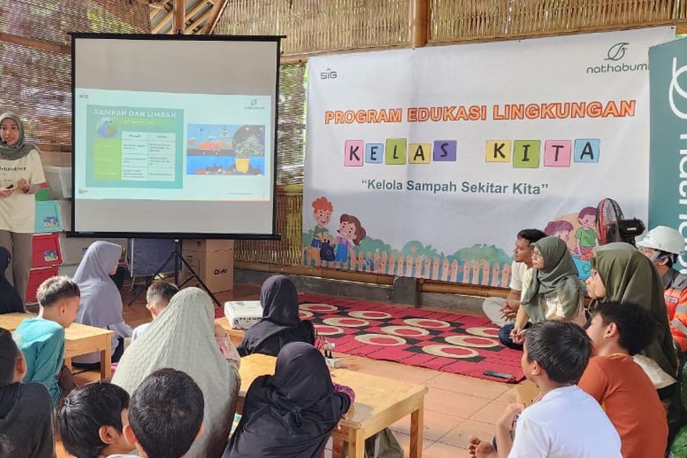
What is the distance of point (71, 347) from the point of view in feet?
10.7

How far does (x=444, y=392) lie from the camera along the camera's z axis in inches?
153

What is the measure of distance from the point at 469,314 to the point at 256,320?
2.77 meters

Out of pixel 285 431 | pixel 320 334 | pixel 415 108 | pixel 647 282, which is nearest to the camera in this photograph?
pixel 285 431

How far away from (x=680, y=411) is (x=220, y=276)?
15.0 feet

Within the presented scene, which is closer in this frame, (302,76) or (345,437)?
(345,437)

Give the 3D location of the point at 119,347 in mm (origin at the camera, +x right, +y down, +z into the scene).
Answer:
(-1310, 690, 4071)

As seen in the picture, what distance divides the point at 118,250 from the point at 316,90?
3.00 meters

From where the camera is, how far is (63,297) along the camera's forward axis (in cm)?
300

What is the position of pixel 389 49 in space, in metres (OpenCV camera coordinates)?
(0.40, -1.58, 6.16)

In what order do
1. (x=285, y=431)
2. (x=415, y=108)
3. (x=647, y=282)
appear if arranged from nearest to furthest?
(x=285, y=431)
(x=647, y=282)
(x=415, y=108)

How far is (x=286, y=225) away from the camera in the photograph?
6.85m

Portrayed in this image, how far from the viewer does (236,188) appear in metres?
5.63

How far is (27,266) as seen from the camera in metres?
5.22

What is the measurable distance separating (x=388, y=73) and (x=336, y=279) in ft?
6.47

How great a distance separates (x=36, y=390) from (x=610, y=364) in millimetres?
1683

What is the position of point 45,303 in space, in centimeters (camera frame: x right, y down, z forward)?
(-128, 32, 298)

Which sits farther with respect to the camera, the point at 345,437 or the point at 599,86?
the point at 599,86

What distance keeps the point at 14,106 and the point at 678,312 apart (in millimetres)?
5161

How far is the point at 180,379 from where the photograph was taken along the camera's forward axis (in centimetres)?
156

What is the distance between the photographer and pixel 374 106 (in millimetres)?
6227

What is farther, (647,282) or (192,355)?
(647,282)

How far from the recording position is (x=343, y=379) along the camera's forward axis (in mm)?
2732
